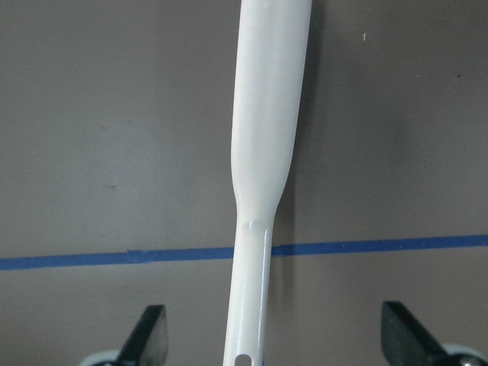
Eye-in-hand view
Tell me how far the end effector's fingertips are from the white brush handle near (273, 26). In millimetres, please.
148 mm.
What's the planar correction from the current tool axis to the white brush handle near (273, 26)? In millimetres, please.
3 mm to the right and 141 mm up.
